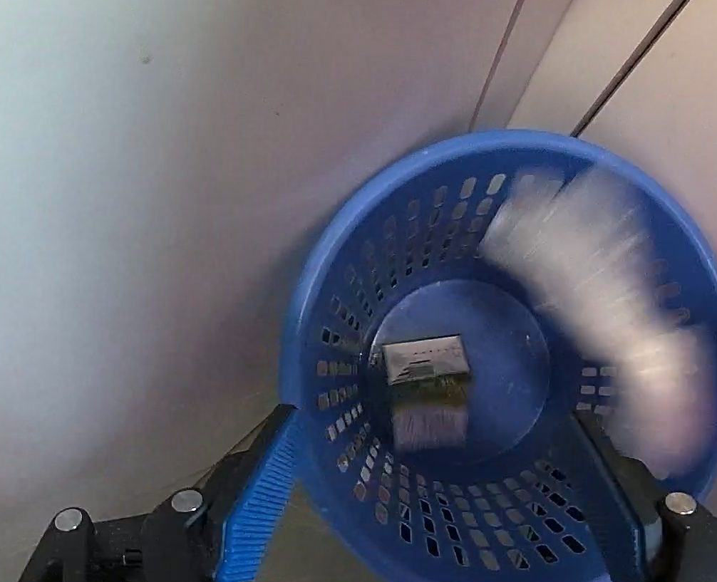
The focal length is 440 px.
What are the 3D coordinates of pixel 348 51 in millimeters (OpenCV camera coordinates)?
(-5, -67, 111)

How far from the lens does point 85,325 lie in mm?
115

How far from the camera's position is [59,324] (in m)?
0.104

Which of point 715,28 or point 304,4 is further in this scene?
point 715,28

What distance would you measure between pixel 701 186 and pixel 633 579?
20.0 cm

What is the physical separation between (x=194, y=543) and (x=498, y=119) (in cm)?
26.7

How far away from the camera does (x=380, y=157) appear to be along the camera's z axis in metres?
0.189

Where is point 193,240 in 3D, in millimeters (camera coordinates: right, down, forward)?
(-52, -16, 131)

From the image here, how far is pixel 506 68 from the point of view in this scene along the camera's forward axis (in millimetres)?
195

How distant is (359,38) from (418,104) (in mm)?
67

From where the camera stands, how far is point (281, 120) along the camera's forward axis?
0.118 m

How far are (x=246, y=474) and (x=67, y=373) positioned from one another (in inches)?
3.18

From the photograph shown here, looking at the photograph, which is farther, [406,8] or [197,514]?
[406,8]

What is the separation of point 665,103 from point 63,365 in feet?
0.873

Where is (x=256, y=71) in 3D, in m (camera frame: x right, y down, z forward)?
(-0.026, -0.051, 0.094)

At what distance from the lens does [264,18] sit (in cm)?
8.1

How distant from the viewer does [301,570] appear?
65.1cm

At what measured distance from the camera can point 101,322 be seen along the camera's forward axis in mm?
120

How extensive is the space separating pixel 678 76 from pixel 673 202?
0.220ft

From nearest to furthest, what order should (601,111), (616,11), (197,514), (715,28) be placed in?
(197,514) → (715,28) → (616,11) → (601,111)

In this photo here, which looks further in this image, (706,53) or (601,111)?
(601,111)

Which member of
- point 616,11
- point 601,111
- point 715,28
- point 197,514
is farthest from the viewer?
point 601,111

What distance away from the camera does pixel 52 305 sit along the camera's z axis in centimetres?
9.6
